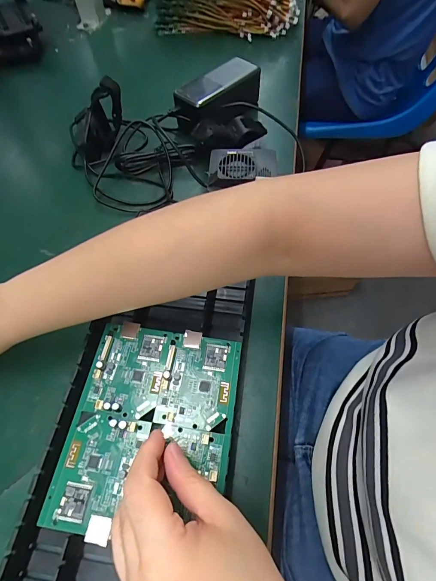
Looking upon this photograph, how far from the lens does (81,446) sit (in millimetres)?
231

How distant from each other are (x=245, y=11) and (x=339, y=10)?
0.964ft

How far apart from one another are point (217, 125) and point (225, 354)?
304 millimetres

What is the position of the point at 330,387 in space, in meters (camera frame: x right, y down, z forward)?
(0.142, 0.122, 0.405)

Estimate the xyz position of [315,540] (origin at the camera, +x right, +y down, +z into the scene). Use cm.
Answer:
(10.1, 25.8, 33.1)

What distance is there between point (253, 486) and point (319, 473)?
0.398 ft

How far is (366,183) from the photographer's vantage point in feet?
0.67

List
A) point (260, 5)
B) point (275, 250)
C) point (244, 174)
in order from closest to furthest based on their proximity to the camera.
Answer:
point (275, 250) < point (244, 174) < point (260, 5)

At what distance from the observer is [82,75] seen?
2.130 ft

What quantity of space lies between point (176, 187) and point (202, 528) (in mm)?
363

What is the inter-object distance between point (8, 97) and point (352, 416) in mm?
812

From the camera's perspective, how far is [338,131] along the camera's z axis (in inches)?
35.92

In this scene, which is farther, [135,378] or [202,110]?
[202,110]

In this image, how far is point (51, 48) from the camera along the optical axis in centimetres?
60.2

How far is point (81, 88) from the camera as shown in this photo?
658mm

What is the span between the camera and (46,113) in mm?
666

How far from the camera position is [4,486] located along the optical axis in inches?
9.93

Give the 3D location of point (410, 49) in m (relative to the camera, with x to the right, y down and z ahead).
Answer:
(0.485, -0.608, 0.810)

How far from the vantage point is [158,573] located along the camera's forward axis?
0.14 meters

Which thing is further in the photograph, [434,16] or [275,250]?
[434,16]

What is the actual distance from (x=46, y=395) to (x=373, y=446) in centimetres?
28.1

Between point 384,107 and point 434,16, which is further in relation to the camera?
point 384,107

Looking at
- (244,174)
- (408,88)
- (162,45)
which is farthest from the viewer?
(408,88)
